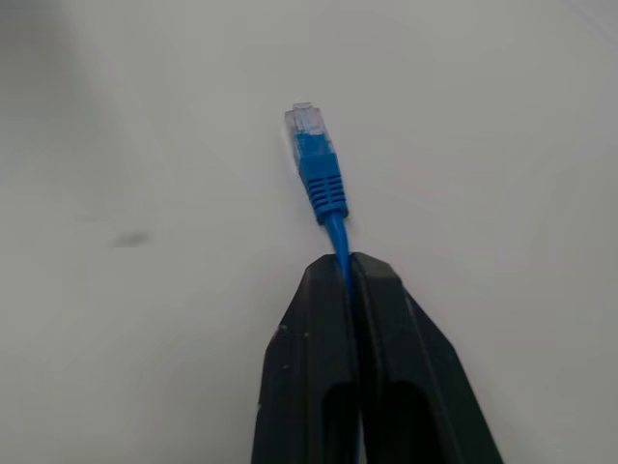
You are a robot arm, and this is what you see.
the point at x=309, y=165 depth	10.7 centimetres
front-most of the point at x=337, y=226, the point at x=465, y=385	the point at x=465, y=385
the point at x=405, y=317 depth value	6.8 centimetres
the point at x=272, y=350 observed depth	6.5 centimetres
